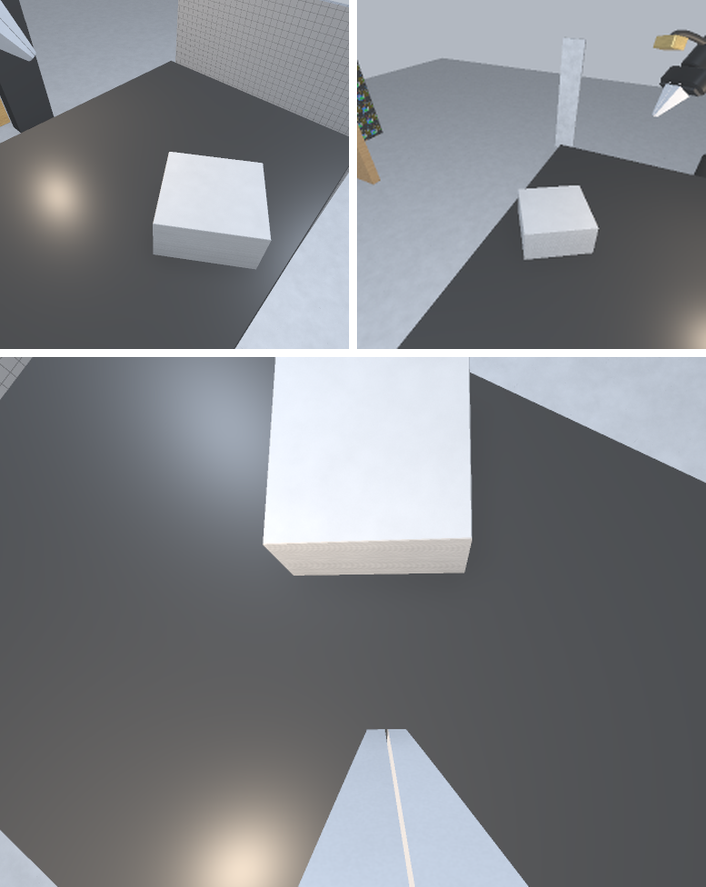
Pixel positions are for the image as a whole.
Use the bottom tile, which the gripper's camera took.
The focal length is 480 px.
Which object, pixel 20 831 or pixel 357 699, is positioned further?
pixel 20 831

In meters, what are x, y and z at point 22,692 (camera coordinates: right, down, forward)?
(-0.351, 0.074, 0.510)

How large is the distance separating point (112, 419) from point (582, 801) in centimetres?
62.8

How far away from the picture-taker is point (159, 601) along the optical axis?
1.654 feet

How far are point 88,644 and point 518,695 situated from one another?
43.7 centimetres

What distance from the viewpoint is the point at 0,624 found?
1.739 ft

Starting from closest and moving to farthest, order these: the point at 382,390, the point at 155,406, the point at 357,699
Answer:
the point at 382,390, the point at 357,699, the point at 155,406

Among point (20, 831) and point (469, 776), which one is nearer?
point (469, 776)

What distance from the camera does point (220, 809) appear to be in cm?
45.4

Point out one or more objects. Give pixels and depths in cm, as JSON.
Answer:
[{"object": "box", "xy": [369, 465], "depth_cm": 39.3}]

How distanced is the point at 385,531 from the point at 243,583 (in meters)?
0.181

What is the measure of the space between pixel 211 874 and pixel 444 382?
1.573 ft

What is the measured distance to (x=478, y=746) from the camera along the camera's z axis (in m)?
0.427

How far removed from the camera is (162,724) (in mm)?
478

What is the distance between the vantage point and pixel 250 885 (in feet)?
1.432

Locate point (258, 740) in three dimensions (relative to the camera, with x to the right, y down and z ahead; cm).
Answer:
(-9.0, 11.3, 46.0)

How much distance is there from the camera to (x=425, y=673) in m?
0.447

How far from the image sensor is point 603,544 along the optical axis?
44.2cm
